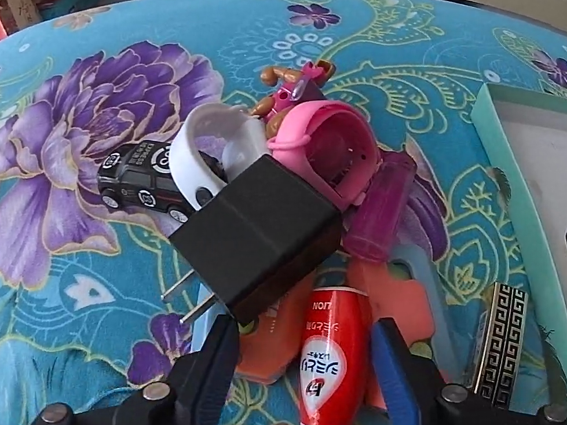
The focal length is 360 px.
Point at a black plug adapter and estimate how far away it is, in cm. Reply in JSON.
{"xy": [267, 229], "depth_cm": 11.9}
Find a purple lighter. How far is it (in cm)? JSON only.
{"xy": [370, 237], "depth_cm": 14.3}
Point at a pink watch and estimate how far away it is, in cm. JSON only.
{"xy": [325, 140], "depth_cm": 16.4}
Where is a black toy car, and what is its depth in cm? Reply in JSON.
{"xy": [132, 176], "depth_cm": 15.7}
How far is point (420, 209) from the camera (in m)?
0.184
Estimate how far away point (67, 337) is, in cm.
13.6
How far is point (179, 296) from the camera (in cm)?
15.1
